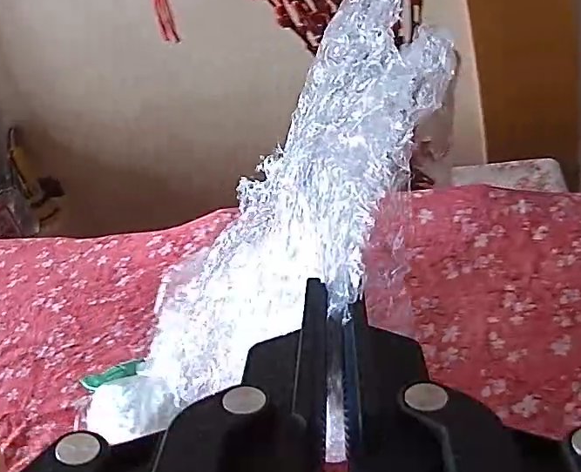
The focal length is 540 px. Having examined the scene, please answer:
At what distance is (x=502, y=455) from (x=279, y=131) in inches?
35.75

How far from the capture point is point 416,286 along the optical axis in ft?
1.040

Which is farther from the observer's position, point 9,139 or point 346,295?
point 9,139

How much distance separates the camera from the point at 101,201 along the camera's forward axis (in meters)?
1.191

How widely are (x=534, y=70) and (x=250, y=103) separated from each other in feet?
1.584

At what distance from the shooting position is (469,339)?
0.277 m

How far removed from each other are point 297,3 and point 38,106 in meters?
0.835

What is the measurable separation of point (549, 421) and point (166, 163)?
94.8 centimetres

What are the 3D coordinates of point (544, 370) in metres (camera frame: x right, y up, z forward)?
(0.125, -0.071, 0.243)

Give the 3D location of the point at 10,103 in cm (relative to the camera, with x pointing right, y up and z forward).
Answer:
(-64.4, 27.8, 107.7)

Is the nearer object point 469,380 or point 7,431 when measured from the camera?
point 469,380

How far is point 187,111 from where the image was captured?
38.07 inches

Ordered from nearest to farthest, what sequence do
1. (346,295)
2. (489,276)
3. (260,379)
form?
(260,379)
(346,295)
(489,276)

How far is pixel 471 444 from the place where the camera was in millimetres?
70

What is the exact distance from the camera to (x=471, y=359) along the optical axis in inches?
10.48

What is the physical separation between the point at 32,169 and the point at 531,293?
115.4 cm

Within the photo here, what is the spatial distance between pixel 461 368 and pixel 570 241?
110 millimetres

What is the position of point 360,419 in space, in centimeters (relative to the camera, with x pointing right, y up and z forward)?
(1.1, -3.0, 8.2)

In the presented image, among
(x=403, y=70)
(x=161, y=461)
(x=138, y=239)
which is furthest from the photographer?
(x=138, y=239)

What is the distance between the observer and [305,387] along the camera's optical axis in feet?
0.296

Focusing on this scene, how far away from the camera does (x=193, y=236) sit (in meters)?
0.409

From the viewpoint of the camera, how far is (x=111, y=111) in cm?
101.6
